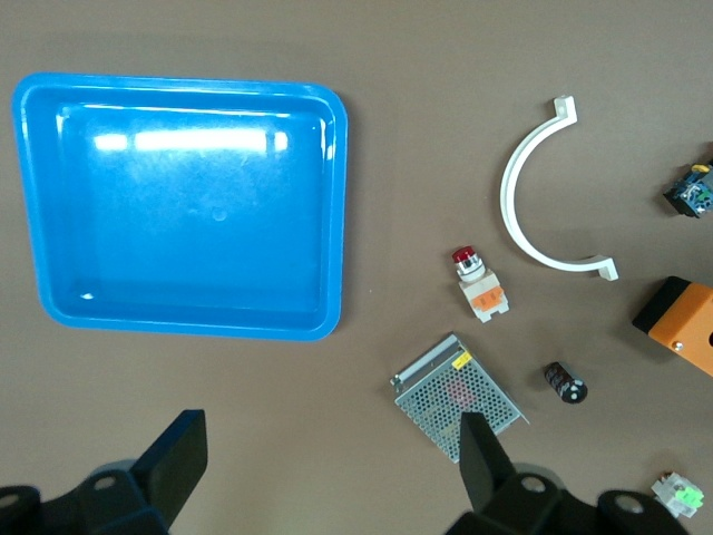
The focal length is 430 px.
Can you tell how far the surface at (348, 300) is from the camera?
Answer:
49.4 cm.
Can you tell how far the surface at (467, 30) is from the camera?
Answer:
42.3 cm.
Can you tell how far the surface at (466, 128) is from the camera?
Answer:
44.6 cm.
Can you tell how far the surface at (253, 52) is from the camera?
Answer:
43.2 cm.
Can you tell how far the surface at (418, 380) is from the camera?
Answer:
47.8 cm.
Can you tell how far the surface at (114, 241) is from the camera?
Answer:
48.1 cm.
